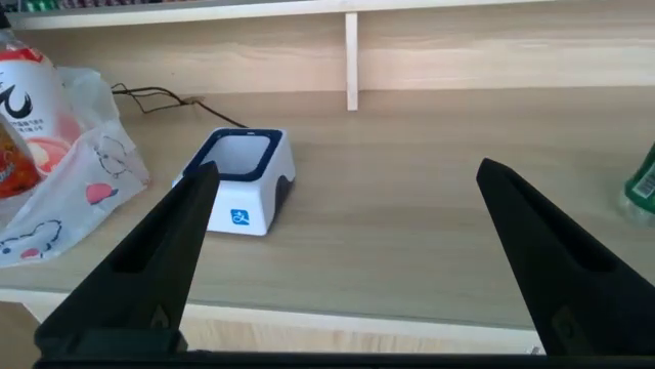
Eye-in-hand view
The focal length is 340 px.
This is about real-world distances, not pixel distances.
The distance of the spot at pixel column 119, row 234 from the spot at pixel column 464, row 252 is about 35.5 cm.
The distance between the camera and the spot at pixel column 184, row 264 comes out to 9.0 cm.
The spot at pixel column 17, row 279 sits 31.9 cm from the camera.
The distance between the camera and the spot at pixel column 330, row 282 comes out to 29.0 cm.
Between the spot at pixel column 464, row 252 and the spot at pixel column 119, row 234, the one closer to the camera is the spot at pixel column 464, row 252.
